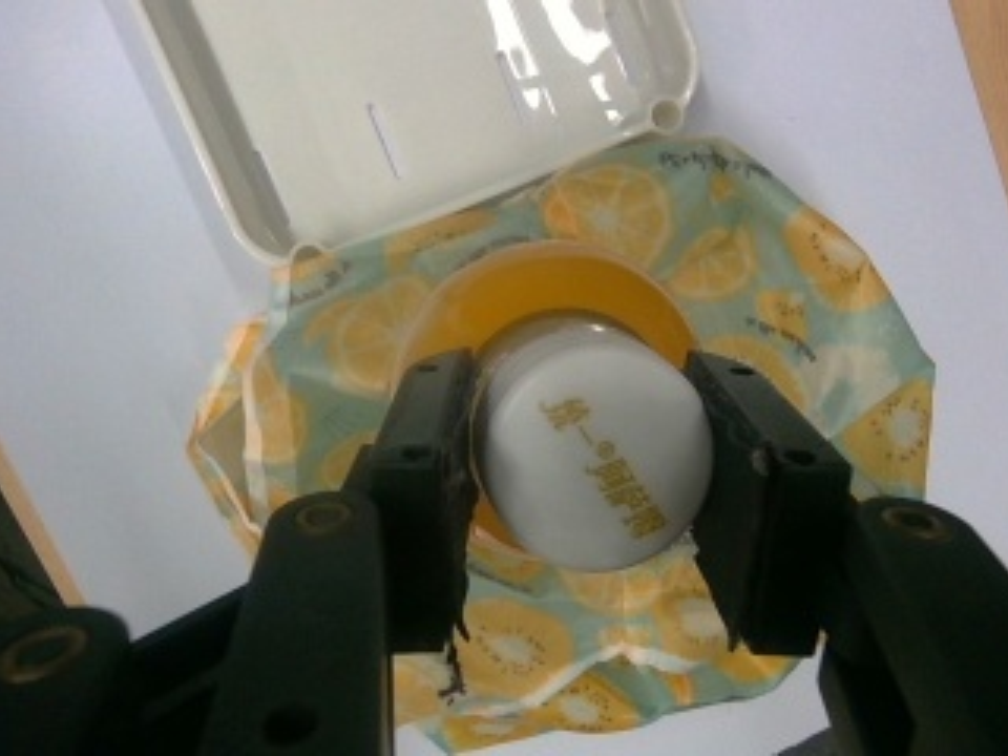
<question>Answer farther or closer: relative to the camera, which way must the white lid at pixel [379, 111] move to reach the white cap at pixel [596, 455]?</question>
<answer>Closer.</answer>
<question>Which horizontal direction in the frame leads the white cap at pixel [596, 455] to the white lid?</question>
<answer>Left.</answer>
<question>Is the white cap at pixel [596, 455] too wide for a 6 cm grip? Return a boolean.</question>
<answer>False</answer>
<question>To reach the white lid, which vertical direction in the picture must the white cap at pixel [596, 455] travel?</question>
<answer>Up.</answer>
